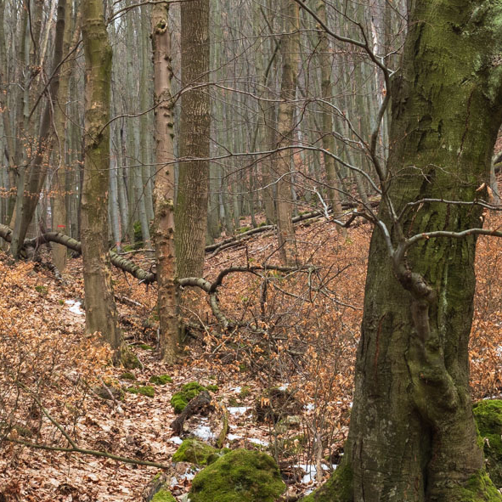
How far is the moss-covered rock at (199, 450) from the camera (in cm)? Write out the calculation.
Endpoints: (177, 449), (220, 456)
Real size ≈ 33.4 cm
Apparent size = √((220 − 177)² + (456 − 449)²) = 44 px
Focal length ≈ 720 px
Distance from the camera = focal length × real size ÷ apparent size = 720 × 33.4 ÷ 44 = 546.5 cm
